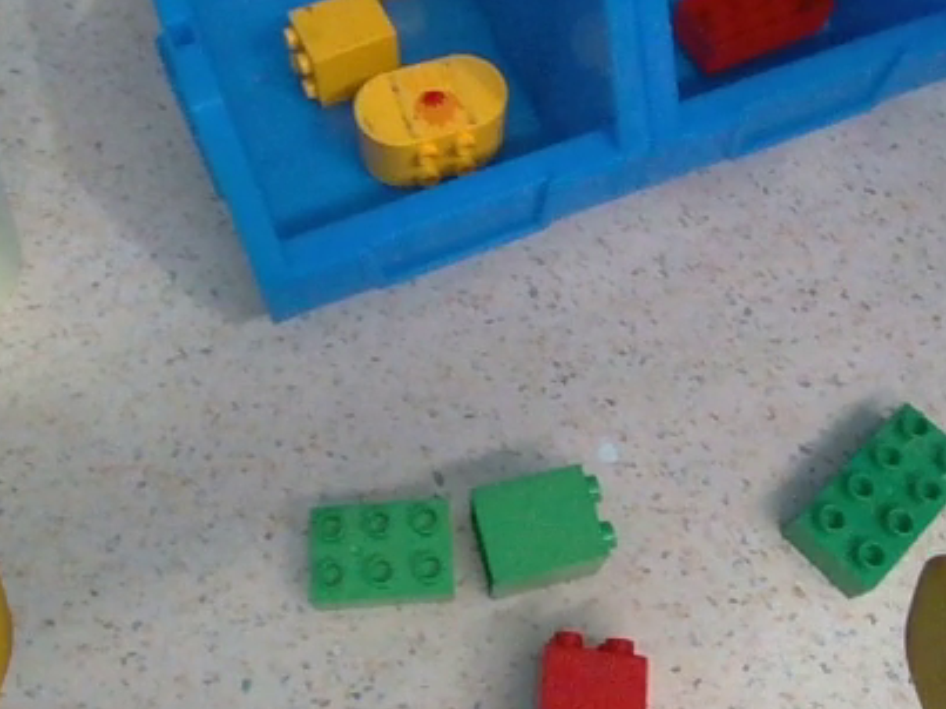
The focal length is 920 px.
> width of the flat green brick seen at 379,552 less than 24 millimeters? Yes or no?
no
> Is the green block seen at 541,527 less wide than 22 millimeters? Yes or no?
no
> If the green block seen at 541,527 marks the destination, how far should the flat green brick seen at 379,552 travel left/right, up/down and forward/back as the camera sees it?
right: 53 millimeters, up: 11 millimeters, back: 10 millimeters
